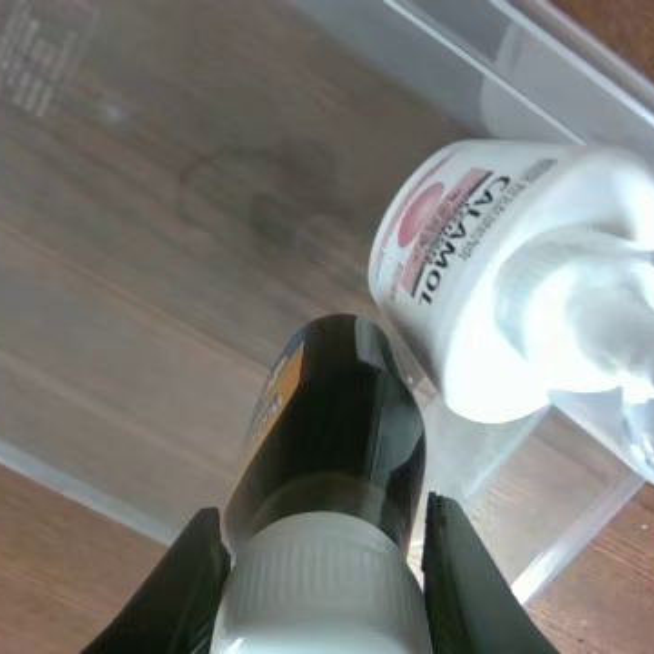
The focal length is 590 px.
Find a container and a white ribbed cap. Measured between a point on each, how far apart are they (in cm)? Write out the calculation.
Container: pixel (28, 218), depth ≈ 21.1 cm
White ribbed cap: pixel (322, 593), depth ≈ 7.1 cm
Gap in the image plane ≈ 12.1 cm
Depth gap = 21.1 - 7.1 = 14.0 cm
Distance = √(gap in the image plane² + depth gap²) = √(12.1² + 14.0²) = 18.5 cm
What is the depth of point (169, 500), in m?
0.248
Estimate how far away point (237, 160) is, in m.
0.204
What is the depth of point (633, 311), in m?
0.091
